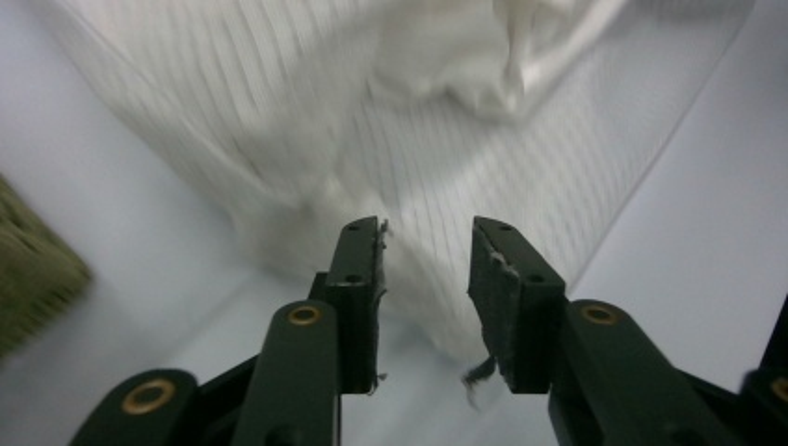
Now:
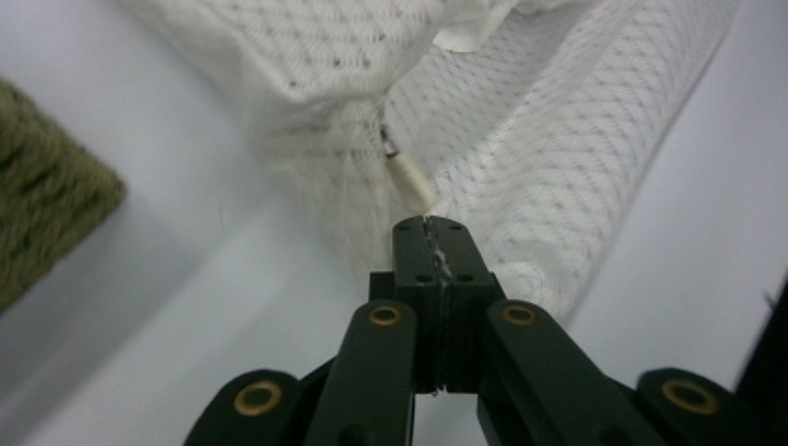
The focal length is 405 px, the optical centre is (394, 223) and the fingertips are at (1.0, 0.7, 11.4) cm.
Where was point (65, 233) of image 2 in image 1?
[21, 322]
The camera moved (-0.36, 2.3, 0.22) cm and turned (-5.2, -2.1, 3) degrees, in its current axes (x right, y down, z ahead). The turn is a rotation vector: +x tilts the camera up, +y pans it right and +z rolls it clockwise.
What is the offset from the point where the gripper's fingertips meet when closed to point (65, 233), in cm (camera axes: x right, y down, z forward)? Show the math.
Match in image 1: (21, 322)
Lens distortion: small
With the camera's turn undone = (21, 322) rotated by (5.2, 2.1, -3) degrees = (59, 299)
Parallax in y = 299 - 233 = 66 px
Pixels from centre = 299 - 223 = 76 px
Depth = (focal length * move down - pixels from centre * move ahead) / parallax = (405 * 2.3 - 76 * 0.22) / 66 = (931.5 - 16.72) / 66 = 914.78 / 66 = 13.9 cm
Right of the camera = (x - centre x) * depth / focal length = (65 - 394) * 13.9 / 405 = -11.3 cm
Down from the camera = (y - centre y) * depth / focal length = (233 - 223) * 13.9 / 405 = 0.3 cm
Offset = (right, down, depth) - fingertips = (-11.3, 0.3, 13.9) - (1.0, 0.7, 11.4) = (-12.3, -0.4, 2.5) cm
Would the fingertips close on that exact spot? no
